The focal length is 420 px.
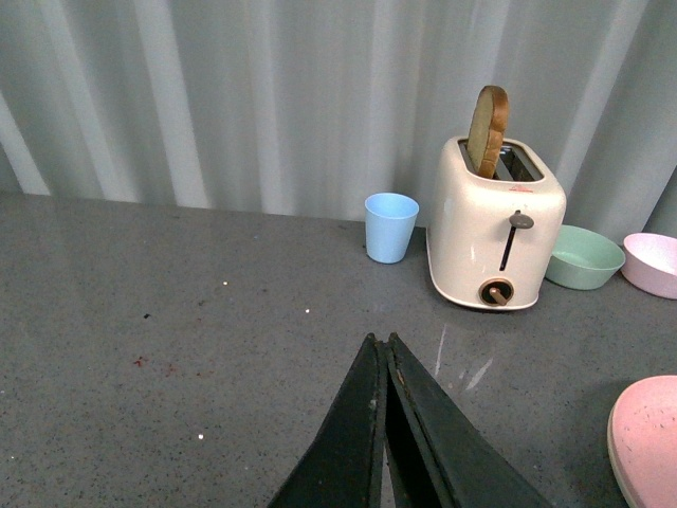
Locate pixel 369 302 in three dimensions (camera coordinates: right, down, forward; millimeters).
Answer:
(41, 55, 551)

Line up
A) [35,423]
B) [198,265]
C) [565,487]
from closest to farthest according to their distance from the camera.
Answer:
1. [565,487]
2. [35,423]
3. [198,265]

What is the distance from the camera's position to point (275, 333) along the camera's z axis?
49.5 cm

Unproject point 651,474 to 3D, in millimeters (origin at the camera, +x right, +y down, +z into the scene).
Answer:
(261, 179, 350)

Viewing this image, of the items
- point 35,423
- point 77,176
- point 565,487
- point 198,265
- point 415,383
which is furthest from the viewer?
point 77,176

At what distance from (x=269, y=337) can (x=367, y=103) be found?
364 mm

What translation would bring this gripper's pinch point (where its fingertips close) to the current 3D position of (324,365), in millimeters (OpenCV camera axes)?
(-24, 92, 353)

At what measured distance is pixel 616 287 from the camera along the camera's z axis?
59.8 centimetres

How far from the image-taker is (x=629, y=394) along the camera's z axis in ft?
1.285

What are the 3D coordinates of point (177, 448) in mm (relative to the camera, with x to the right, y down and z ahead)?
(-141, 165, 368)

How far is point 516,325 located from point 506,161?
0.251 m

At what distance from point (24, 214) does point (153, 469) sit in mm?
605

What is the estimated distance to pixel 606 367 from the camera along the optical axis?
18.34 inches

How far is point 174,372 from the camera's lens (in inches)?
17.33

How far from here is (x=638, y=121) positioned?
0.615 meters

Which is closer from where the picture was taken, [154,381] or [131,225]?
[154,381]

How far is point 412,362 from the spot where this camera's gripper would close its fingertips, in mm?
16

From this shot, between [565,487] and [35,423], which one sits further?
[35,423]

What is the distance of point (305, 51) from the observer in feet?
1.979

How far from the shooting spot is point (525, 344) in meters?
0.494

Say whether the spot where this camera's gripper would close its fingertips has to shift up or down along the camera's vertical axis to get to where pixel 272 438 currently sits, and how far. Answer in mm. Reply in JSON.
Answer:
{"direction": "down", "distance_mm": 140}

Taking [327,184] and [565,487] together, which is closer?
[565,487]

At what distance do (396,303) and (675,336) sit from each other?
1.130ft

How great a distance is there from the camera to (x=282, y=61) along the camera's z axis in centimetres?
59.7

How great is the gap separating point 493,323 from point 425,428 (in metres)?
0.493

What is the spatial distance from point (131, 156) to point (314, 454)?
0.775 meters

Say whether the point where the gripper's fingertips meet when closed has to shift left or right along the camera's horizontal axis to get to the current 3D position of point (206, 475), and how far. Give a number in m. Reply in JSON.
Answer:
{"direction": "left", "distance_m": 0.118}
